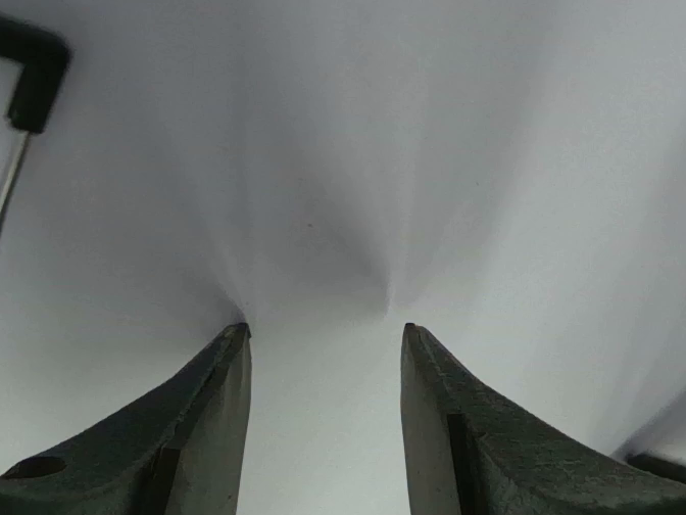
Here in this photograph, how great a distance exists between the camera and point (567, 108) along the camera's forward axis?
0.464ft

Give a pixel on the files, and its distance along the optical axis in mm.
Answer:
(400, 83), 126 mm

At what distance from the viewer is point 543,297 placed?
17.7cm

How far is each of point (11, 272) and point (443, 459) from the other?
0.09m

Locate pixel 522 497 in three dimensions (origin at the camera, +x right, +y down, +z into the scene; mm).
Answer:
(16, 22, 61)

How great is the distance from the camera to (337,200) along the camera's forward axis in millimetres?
138

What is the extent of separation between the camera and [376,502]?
0.700 feet

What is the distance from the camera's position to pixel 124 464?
7.3cm

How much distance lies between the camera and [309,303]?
0.15 metres

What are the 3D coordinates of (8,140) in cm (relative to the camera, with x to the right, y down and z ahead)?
(-5.6, -2.0, 11.0)

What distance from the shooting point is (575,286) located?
0.18 meters

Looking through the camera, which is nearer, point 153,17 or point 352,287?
point 153,17

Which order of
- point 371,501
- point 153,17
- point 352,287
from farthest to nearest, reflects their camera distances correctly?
point 371,501
point 352,287
point 153,17

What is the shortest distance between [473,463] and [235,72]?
7.6cm

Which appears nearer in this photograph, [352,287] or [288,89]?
[288,89]

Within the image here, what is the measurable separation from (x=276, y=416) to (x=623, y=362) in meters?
0.11

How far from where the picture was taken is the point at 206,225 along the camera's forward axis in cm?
13.2

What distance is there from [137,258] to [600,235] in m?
0.11
